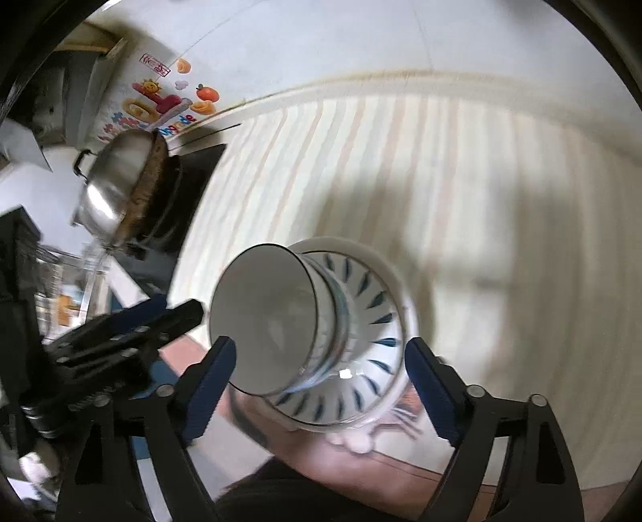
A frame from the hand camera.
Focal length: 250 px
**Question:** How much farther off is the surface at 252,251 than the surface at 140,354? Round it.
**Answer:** The range offset of the surface at 252,251 beyond the surface at 140,354 is 0.07 m.

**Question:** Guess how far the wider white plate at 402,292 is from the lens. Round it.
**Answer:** Measured from the camera, the wider white plate at 402,292 is 0.21 m away.

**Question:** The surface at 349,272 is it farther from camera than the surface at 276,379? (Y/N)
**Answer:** Y

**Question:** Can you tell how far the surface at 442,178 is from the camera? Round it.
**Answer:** The estimated depth of the surface at 442,178 from the camera is 0.24 m.

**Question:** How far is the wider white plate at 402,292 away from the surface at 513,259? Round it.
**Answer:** In the real scene, the wider white plate at 402,292 and the surface at 513,259 are separated by 0.13 m, point to point.

